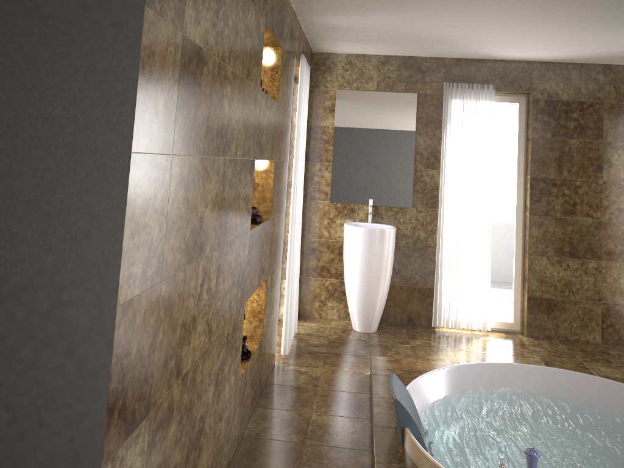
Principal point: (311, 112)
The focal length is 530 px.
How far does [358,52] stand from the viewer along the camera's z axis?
199 inches

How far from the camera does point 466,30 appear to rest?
4.00 m

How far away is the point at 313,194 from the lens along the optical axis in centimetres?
500

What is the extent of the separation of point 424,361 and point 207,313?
2.23 metres

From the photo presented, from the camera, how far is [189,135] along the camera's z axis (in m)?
1.66

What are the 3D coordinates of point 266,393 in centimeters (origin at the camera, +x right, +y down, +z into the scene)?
(-28, 172, 324)

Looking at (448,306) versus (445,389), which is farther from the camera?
(448,306)

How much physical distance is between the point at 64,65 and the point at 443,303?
430 cm

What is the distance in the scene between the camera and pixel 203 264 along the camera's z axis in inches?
74.2

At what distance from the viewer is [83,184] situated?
4.12 ft

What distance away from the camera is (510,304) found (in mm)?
5924

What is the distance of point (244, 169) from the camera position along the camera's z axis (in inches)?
96.5

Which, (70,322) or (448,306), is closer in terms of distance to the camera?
(70,322)

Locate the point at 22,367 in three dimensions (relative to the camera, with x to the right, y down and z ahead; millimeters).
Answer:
(-674, 592, 1227)

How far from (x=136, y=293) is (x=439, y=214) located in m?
3.89

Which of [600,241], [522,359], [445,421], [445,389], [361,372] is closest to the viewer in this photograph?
[445,421]

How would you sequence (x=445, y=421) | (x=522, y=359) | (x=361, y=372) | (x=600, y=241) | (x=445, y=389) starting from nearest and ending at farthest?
(x=445, y=421) < (x=445, y=389) < (x=361, y=372) < (x=522, y=359) < (x=600, y=241)

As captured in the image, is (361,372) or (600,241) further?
(600,241)

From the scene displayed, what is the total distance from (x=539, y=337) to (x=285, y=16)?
3.65m

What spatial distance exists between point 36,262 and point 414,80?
4.16 m

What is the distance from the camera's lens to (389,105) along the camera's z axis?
16.4ft

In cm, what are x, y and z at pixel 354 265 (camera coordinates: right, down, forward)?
(36, 131, 451)

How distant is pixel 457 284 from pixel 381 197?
40.0 inches
